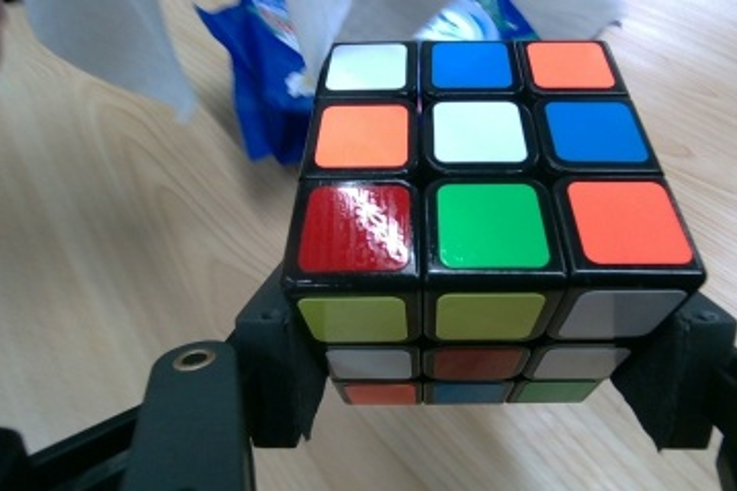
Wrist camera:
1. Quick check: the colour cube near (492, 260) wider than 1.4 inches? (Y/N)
Y
